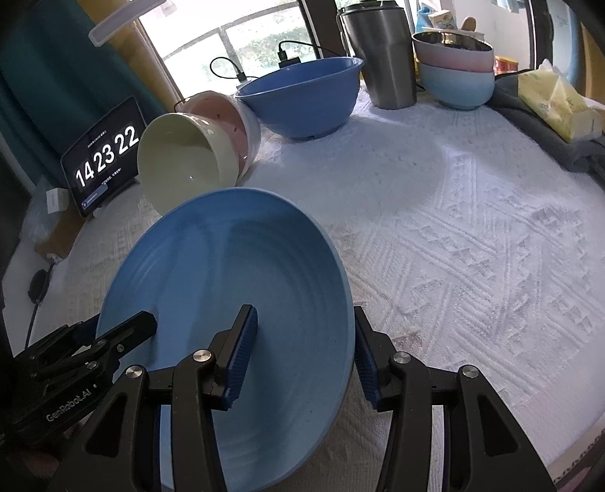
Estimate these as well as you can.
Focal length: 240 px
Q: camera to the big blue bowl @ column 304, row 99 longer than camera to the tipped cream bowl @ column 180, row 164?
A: Nope
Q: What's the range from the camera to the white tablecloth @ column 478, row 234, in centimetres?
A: 13.7 centimetres
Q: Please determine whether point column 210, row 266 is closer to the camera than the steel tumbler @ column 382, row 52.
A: Yep
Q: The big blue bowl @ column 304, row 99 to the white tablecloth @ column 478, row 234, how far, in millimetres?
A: 199 millimetres
